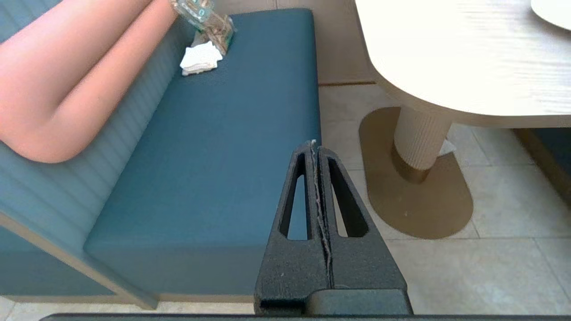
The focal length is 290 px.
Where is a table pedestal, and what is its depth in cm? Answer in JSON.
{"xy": [419, 192], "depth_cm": 116.8}
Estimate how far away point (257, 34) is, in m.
1.162
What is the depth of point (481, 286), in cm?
91.9
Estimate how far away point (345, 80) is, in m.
1.691
